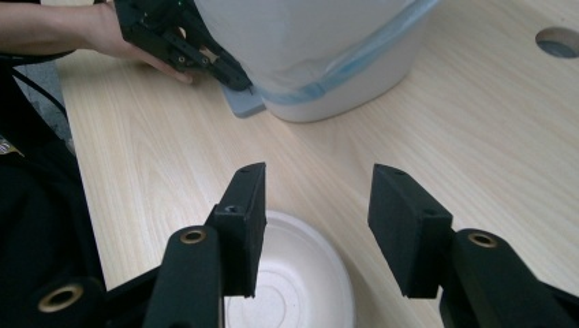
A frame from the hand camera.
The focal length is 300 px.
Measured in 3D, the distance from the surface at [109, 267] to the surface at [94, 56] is 29.7 centimeters.
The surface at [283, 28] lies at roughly 17.5 centimeters from the camera.
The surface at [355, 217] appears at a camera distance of 25.6 centimeters.
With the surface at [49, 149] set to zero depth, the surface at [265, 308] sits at -20.1 centimeters.
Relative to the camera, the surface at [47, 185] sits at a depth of 37.2 centimeters.
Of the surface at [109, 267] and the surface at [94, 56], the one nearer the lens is the surface at [109, 267].
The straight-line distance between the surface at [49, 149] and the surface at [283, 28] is 43.4 centimeters.
